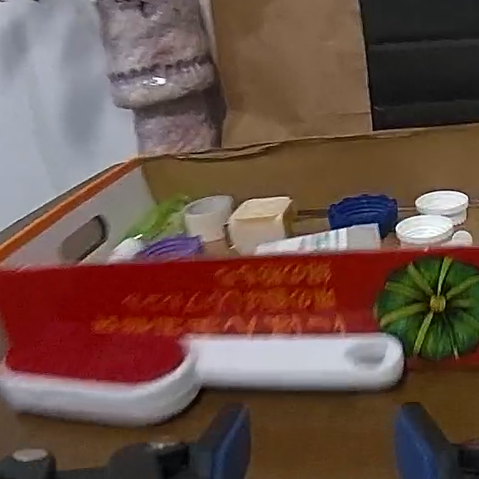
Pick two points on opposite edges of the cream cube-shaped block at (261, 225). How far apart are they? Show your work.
True size ≈ 5.0 cm
Edges: (227, 228), (291, 223)
Size in the image = sqrt((291 - 227)^2 + (228 - 223)^2) = 64 px
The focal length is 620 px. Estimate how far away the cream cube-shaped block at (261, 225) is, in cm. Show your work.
Distance = focal length * true size / size in the image = 620 * 5.0 / 64 = 48.4 cm
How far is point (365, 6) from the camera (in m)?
0.587
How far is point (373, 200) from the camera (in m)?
0.488
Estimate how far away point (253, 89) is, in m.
0.721
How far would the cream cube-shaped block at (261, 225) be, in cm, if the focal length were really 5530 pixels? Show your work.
Distance = focal length * true size / size in the image = 5530 * 5.0 / 64 = 432.0 cm
